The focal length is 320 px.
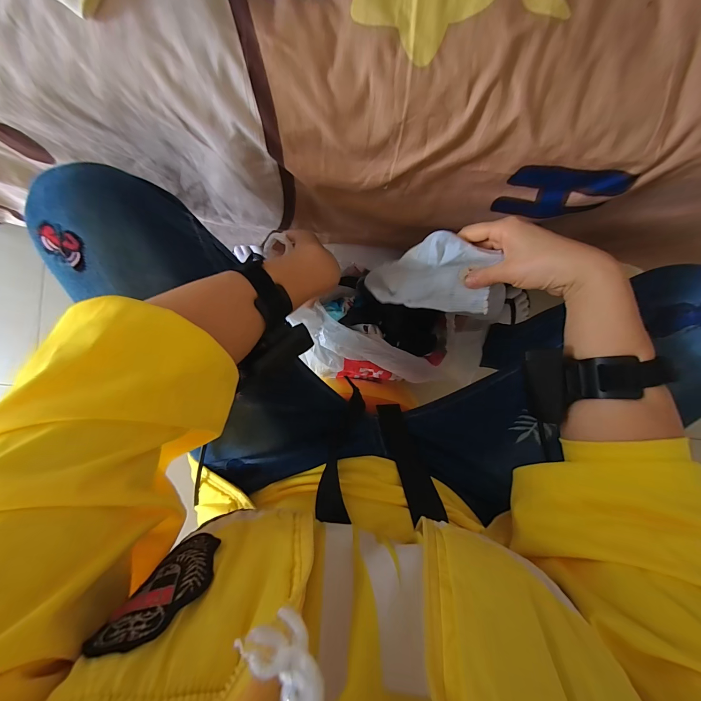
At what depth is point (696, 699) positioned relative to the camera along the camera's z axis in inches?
6.36

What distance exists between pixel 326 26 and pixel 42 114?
9.88 inches

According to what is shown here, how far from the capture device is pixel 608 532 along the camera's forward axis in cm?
24.5

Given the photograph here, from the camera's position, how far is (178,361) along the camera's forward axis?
217 mm

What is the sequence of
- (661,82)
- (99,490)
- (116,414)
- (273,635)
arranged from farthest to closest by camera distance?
(661,82) > (116,414) > (99,490) > (273,635)

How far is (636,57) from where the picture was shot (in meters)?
0.253

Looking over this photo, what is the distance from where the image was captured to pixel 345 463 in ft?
1.106

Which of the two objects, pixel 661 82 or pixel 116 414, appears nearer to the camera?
pixel 116 414

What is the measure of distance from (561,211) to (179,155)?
1.347ft

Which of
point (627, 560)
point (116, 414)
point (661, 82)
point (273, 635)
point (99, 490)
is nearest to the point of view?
point (273, 635)

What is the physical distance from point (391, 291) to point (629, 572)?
1.171 ft

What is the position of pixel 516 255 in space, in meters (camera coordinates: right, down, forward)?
(0.161, -0.092, 0.314)

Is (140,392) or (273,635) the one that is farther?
(140,392)

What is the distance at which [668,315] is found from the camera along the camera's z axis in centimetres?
29.7

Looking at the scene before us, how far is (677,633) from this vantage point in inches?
7.40

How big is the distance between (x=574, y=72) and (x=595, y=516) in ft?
1.153

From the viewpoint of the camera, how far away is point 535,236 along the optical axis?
302 millimetres

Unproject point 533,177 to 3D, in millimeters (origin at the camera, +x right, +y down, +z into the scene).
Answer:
(180, -169, 317)

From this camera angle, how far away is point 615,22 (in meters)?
0.248

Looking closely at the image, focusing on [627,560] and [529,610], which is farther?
[627,560]

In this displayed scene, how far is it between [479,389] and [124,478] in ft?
1.236

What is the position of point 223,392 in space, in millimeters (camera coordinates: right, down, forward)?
(-103, 34, 261)

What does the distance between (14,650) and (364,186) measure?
37.4 cm
